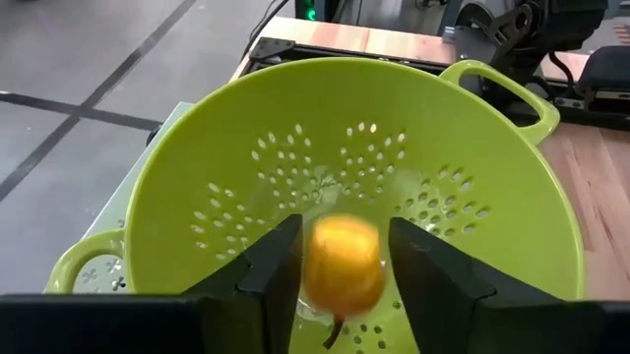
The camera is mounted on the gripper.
measured depth of the small yellow-orange fruit at [343, 265] (metres): 0.090
range to the spot at [444, 156] (metres): 0.153
direct distance the small yellow-orange fruit at [343, 265]–the spot at [576, 190] (metres): 0.417
the spot at [576, 190] depth (from camera) (metres): 0.377
